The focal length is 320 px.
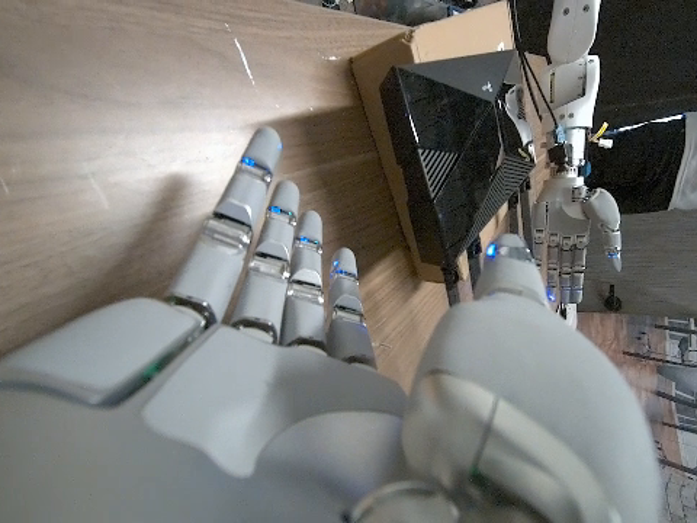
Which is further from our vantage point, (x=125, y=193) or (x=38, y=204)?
(x=125, y=193)

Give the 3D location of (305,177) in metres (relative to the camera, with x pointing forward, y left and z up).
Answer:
(0.249, 0.031, 0.058)

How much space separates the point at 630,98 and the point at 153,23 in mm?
2001

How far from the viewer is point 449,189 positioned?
232 millimetres

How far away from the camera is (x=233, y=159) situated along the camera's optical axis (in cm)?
20.8

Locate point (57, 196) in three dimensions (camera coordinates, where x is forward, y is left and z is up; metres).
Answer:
(0.150, 0.126, 0.026)

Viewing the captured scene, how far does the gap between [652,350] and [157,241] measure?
48.90 inches

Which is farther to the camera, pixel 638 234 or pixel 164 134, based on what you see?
pixel 638 234

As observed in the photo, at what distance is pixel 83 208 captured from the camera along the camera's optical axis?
156 millimetres

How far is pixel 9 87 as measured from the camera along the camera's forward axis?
0.14m

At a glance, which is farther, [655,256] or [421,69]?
[655,256]

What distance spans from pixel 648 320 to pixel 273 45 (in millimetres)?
1284

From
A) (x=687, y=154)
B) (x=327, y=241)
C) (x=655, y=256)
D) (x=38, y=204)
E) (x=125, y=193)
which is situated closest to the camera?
(x=38, y=204)

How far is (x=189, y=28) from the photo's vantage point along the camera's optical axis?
0.19 metres

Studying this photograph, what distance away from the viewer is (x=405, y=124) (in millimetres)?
211

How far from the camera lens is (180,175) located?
0.610 ft

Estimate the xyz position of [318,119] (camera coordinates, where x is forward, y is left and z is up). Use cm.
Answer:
(25.8, 2.2, 10.3)

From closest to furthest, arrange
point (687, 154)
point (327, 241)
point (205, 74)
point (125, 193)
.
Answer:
point (125, 193) → point (205, 74) → point (327, 241) → point (687, 154)

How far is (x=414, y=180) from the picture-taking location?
225 millimetres

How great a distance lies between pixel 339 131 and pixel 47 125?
0.18m

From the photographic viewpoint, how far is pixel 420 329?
1.203 ft

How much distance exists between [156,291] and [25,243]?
0.05 metres

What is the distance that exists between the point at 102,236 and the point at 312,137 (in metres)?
0.15
